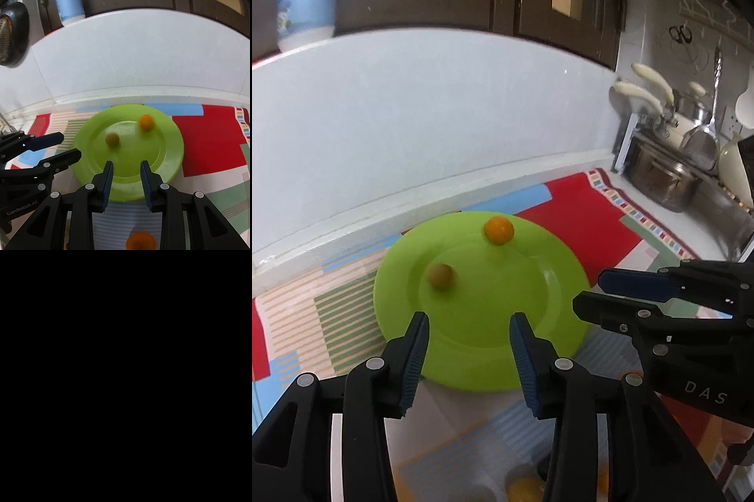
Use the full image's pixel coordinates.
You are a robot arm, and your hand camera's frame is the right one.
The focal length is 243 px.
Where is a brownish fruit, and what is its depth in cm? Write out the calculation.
Location: (440, 275)
Edge pixels: (425, 276), (453, 278)
Size in pixels = sqrt((453 - 425)^2 + (278 - 276)^2) = 28 px
True size ≈ 2.7 cm
Depth = focal length * true size / size in pixels = 243 * 2.7 / 28 = 23.4 cm
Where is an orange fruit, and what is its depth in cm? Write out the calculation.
Location: (500, 230)
Edge pixels: (488, 220), (510, 241)
Size in pixels = sqrt((510 - 488)^2 + (241 - 220)^2) = 30 px
True size ≈ 3.5 cm
Depth = focal length * true size / size in pixels = 243 * 3.5 / 30 = 28.4 cm
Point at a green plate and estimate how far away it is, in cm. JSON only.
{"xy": [551, 289], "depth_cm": 24.3}
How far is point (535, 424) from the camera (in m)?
0.16
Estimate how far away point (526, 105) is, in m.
0.28
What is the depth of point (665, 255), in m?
0.30
